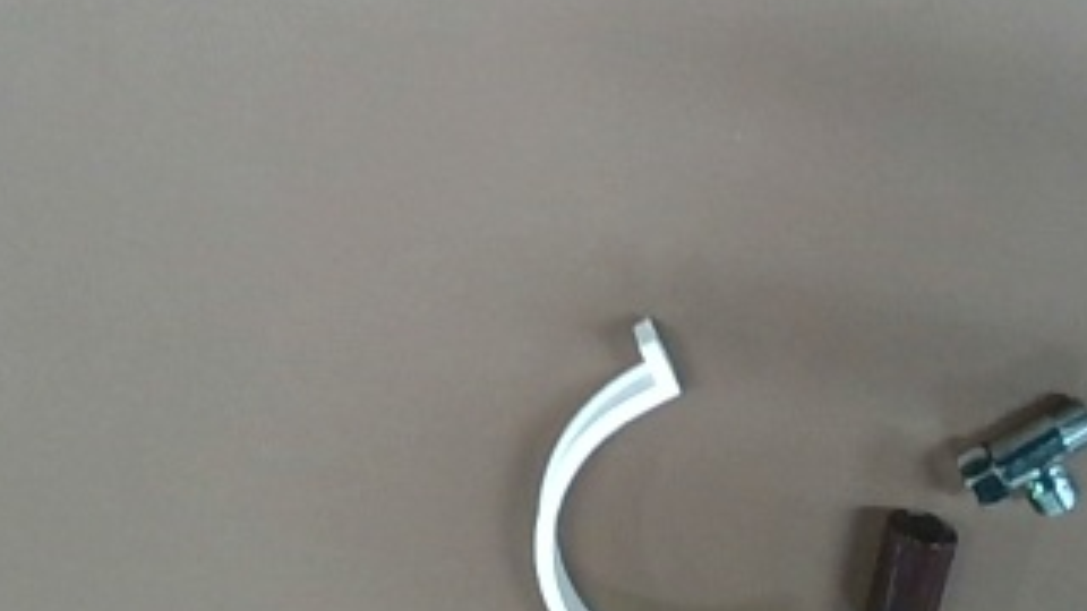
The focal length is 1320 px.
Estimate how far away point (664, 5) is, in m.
0.51
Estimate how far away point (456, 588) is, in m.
0.57
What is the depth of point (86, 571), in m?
0.57
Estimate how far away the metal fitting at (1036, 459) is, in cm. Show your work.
Physical size: about 4.3 cm
Edge pixels: (1009, 418), (1069, 509)
Size in pixels = sqrt((1069 - 1009)^2 + (509 - 418)^2) = 109 px
Depth = focal length * physical size / size in pixels = 1320 * 4.3 / 109 = 52.1 cm
